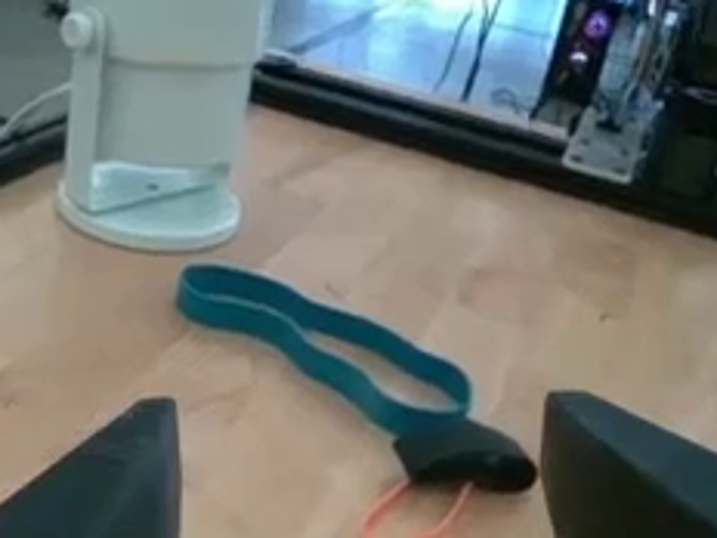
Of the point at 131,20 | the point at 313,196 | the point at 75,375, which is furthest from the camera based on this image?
the point at 313,196

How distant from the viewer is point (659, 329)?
574 mm

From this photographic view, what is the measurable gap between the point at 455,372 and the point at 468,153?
1.126ft

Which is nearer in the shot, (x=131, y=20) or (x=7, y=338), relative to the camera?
(x=7, y=338)

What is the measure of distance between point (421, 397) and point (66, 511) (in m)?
0.376

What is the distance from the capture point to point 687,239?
0.721 m

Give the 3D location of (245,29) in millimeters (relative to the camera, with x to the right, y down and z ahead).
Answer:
(-57, -120, 496)

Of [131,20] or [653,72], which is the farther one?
[653,72]

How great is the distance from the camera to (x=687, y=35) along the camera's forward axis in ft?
2.266

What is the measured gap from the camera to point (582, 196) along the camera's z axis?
0.753m

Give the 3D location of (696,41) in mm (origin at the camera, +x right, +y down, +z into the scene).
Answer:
(223, -152, 686)

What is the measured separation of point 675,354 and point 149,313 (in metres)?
0.279

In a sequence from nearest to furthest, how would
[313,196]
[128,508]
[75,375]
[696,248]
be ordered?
1. [128,508]
2. [75,375]
3. [313,196]
4. [696,248]

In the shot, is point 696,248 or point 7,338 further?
point 696,248

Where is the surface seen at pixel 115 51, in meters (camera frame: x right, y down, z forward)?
(-0.119, -0.106, 0.477)

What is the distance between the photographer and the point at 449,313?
1.750 feet

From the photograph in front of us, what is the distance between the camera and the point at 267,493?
36.9 centimetres

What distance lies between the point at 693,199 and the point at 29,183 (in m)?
0.463

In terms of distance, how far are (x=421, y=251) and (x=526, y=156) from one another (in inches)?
7.94

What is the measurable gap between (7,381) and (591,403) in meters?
0.335

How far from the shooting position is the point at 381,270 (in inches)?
22.20

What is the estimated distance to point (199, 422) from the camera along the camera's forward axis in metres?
0.399

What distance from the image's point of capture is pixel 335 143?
2.454 ft
